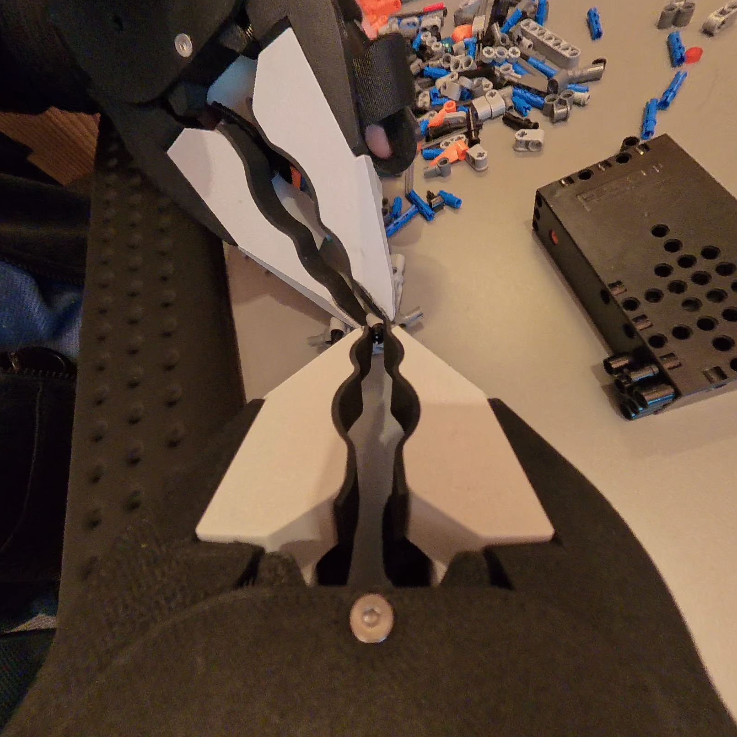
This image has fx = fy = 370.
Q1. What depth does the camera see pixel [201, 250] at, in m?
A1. That's 0.238 m.

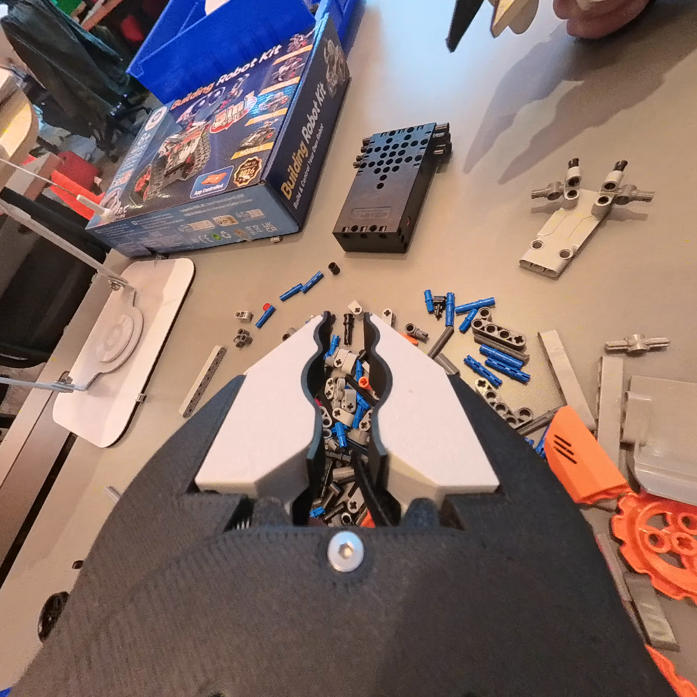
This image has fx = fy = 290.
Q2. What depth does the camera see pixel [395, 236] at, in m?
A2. That's 0.213 m.

